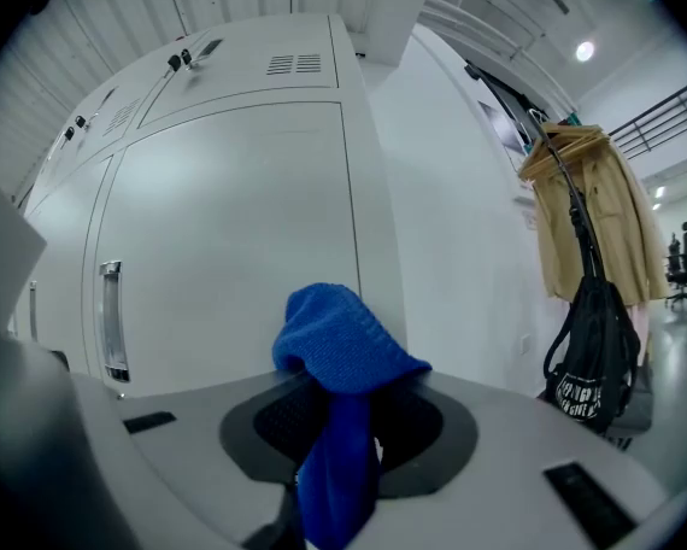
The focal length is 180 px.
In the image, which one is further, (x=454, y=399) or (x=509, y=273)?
(x=509, y=273)

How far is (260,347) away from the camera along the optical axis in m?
0.110

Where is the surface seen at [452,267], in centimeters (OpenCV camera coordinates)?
(40.8, -3.0, 62.0)

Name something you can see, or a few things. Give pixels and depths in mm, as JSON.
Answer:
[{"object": "cloth", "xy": [339, 372], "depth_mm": 78}]

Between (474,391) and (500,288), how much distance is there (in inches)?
34.20

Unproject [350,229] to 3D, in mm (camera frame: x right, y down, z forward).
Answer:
(5, -32, 128)

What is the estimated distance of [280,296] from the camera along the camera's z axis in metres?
0.116

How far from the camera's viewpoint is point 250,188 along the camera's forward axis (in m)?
0.123

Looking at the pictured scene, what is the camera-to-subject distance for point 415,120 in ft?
2.360

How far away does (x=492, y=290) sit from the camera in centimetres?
64.1

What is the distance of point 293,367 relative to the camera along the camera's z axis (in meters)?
0.090

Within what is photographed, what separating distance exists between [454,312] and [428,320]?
12.1 centimetres

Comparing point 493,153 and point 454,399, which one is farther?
point 493,153

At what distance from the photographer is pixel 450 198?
0.664 metres

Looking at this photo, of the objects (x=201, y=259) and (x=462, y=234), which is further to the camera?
(x=462, y=234)

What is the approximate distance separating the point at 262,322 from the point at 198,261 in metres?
0.066

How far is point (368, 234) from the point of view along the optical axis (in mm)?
130

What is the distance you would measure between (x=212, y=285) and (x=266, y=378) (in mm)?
77
